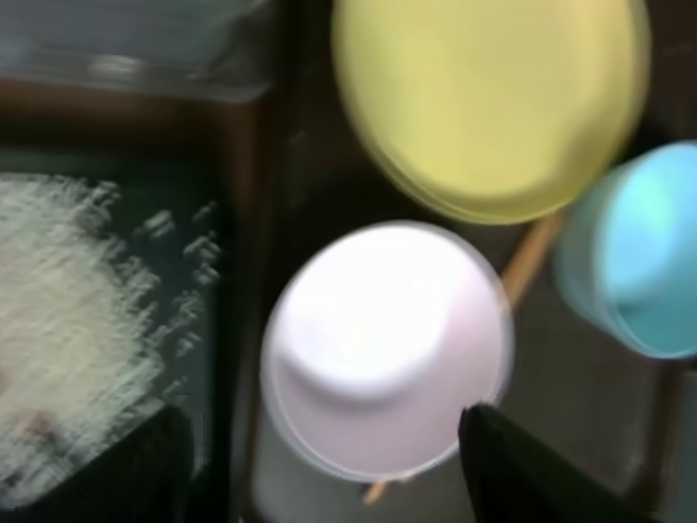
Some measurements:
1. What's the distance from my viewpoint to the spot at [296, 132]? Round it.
Somewhere near 9 inches.
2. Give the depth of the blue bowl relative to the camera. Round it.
12 inches or so.
